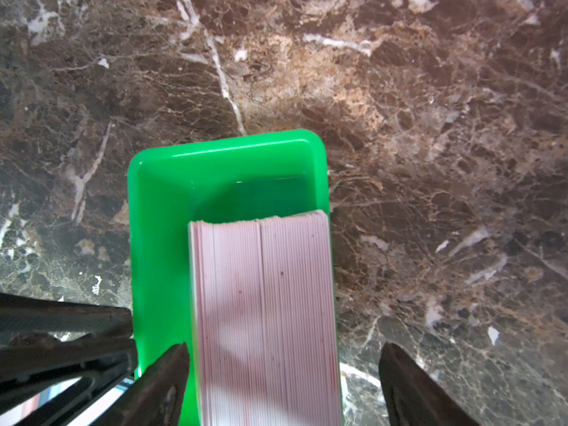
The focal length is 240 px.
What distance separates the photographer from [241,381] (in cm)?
9.5

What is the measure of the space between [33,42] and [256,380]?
26.8 centimetres

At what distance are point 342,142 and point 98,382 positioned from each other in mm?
160

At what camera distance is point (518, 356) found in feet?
0.41

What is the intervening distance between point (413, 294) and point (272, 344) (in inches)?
3.40

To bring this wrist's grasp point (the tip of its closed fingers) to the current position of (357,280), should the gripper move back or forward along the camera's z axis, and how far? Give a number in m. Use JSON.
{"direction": "forward", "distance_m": 0.045}

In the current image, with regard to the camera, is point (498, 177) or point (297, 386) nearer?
point (297, 386)

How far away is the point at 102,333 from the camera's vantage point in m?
0.10

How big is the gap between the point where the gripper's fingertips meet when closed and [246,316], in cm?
2.0

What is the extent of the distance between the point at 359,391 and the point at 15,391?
0.493 ft

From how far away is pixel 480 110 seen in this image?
0.14 meters

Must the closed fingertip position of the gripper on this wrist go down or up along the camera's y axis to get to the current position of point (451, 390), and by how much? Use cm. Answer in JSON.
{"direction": "down", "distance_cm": 3.7}

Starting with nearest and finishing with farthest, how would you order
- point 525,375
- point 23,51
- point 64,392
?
1. point 64,392
2. point 525,375
3. point 23,51

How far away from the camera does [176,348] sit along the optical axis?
86 millimetres

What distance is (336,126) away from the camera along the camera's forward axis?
14.6 cm

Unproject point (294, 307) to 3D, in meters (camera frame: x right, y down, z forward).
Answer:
(0.004, 0.036, 0.096)

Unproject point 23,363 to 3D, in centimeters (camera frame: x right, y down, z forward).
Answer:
(-8.6, 4.6, 7.7)

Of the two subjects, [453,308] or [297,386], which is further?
[453,308]

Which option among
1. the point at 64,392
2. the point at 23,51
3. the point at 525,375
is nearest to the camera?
the point at 64,392

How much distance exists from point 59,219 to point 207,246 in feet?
0.48

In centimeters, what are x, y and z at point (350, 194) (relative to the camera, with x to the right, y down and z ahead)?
(3.9, -1.0, 14.2)

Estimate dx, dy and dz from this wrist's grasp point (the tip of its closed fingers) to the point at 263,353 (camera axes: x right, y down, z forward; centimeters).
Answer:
(-0.8, 0.1, 0.3)

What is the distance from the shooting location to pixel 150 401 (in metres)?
0.07

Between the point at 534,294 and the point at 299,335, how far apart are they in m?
0.13

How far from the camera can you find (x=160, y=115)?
162 mm

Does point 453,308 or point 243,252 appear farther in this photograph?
point 453,308

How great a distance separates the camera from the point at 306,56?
0.493ft
